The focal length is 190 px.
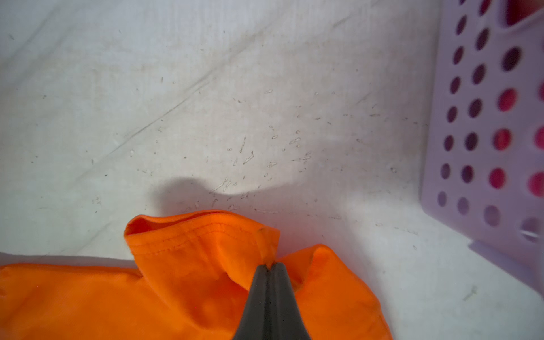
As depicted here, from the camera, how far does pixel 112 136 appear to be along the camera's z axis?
166 millimetres

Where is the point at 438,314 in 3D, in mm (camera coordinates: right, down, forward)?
(120, 97, 135)

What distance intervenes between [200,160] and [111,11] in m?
0.140

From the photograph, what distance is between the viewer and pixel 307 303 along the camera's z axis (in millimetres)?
134

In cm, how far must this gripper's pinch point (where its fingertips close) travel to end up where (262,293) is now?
2.2

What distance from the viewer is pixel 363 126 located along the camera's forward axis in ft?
0.443

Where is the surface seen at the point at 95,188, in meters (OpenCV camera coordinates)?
(-0.157, 0.019, 0.172)

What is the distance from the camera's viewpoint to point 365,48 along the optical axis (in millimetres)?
132

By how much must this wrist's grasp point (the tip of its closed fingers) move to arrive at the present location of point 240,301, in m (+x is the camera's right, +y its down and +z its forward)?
(-0.022, 0.043, 0.048)

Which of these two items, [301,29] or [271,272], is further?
[301,29]

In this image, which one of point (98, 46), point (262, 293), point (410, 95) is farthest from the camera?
point (98, 46)

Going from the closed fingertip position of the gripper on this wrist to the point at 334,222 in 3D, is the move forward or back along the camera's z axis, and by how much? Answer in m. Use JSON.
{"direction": "forward", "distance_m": 0.047}

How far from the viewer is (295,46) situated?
0.139m

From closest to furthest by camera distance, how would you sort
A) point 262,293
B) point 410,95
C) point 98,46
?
point 262,293 < point 410,95 < point 98,46

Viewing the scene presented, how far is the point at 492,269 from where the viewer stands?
0.128m

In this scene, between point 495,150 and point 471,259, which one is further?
point 471,259

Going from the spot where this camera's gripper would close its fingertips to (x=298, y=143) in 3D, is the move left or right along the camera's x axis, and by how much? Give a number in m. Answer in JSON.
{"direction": "right", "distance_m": 0.022}

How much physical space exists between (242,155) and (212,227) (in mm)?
55

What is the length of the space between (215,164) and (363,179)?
113 mm

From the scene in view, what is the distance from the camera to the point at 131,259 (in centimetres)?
17.0

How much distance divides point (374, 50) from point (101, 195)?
24.8cm

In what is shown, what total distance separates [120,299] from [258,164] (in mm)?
168

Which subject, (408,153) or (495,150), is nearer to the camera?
(495,150)

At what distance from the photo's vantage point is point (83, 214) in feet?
0.576

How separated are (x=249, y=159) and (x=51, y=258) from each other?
0.217 meters

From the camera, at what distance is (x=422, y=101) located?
129 millimetres

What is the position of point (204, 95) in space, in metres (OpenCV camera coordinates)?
(-0.051, -0.053, 0.151)
